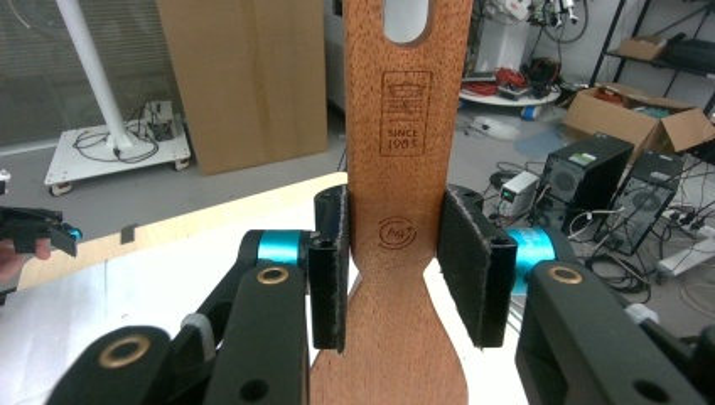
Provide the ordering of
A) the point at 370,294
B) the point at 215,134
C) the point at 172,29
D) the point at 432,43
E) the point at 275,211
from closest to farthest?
1. the point at 432,43
2. the point at 370,294
3. the point at 275,211
4. the point at 172,29
5. the point at 215,134

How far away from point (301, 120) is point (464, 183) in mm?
959

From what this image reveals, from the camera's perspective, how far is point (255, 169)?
2.013m

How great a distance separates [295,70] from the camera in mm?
1872

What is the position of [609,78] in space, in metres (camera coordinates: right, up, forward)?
(1.902, 0.930, 2.741)

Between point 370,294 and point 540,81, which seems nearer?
point 370,294

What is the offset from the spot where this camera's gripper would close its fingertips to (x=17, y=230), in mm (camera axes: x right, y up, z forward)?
(-398, -26, 305)

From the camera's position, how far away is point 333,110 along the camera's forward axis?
2644 millimetres

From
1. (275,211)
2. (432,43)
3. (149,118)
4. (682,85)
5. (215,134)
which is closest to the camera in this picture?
(432,43)

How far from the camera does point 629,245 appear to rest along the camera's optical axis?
58.36 inches

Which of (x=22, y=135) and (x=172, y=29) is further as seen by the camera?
(x=22, y=135)

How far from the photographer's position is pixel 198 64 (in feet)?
5.524

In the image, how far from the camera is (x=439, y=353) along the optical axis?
10.8 cm

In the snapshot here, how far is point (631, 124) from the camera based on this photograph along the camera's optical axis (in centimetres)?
202.9

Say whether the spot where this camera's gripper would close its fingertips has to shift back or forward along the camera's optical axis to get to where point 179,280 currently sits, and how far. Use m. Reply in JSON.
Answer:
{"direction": "forward", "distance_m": 0.428}

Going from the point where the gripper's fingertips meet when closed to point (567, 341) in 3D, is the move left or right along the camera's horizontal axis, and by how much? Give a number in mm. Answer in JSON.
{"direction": "right", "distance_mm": 22}

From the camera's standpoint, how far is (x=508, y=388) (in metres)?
0.413

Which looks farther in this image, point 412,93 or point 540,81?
point 540,81

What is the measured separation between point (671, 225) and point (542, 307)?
6.930 feet

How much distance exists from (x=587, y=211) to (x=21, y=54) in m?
2.871

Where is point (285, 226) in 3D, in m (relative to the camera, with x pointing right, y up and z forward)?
(-0.126, -0.044, 0.645)

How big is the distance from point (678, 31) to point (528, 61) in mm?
922

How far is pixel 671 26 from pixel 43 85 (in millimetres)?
3890

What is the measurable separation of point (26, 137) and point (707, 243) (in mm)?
3483

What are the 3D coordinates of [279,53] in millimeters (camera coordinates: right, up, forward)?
(-383, 728, 1790)

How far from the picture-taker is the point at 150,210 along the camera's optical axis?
168.9 cm

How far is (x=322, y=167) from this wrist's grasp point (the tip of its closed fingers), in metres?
1.970
